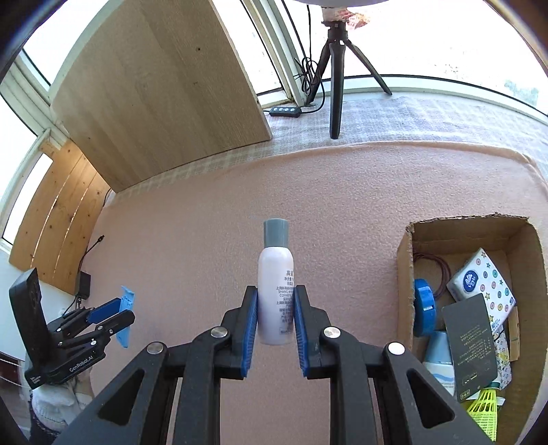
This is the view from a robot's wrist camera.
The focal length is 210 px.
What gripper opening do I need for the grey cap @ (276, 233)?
1.4 cm
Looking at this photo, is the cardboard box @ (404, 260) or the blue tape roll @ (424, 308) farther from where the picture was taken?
The cardboard box
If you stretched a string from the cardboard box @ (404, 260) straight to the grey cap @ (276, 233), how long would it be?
11.0 cm
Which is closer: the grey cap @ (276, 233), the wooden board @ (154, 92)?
The grey cap
